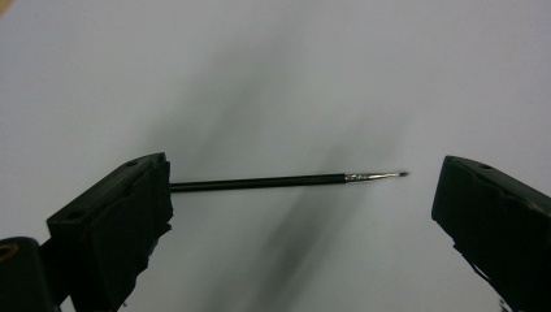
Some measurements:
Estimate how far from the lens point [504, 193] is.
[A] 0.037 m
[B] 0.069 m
B
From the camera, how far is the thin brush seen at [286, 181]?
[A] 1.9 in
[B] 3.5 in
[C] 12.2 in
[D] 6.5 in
D
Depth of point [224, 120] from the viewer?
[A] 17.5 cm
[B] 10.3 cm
A
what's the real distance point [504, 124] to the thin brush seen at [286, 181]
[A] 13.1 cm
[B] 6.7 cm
A
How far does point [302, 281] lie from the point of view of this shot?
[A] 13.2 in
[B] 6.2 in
B
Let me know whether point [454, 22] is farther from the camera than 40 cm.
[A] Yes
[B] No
B
